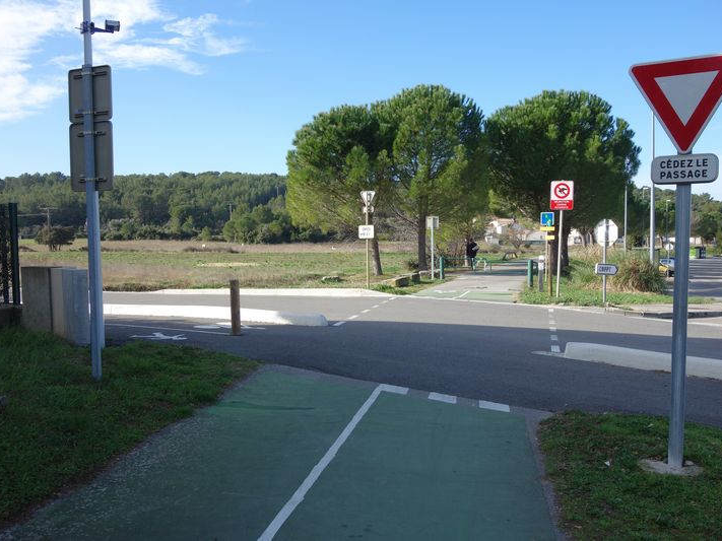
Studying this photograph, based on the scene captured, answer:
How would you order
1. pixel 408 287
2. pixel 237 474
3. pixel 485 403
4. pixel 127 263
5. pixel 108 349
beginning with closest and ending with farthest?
1. pixel 237 474
2. pixel 485 403
3. pixel 108 349
4. pixel 408 287
5. pixel 127 263

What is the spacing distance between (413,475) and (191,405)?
2861mm

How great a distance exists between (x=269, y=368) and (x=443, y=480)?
4425 millimetres

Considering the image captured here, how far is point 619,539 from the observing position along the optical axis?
395cm

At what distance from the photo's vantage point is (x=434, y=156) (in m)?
32.8

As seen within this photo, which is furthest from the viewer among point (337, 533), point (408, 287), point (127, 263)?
point (127, 263)

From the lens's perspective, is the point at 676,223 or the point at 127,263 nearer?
the point at 676,223

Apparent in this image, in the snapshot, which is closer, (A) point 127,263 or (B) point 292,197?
(B) point 292,197

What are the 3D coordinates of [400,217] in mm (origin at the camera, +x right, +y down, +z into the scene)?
(2125, -2834, 35745)

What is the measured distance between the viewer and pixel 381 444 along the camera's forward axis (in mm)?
5996

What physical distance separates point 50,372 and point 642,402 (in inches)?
263

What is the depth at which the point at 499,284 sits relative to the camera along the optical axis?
89.0 feet

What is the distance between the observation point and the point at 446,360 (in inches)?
401

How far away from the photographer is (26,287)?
31.7 ft

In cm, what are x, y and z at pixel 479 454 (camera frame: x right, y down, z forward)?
(103, 160, 580)

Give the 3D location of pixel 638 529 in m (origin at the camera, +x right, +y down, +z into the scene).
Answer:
(1.69, 1.58, 4.07)

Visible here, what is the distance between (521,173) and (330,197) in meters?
10.6

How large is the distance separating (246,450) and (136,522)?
59.7 inches

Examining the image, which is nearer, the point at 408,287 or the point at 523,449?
the point at 523,449

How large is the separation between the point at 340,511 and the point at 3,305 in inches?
290

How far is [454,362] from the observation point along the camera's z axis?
1003 centimetres

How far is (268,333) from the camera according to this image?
12.3m

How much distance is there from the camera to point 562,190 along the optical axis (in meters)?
19.2
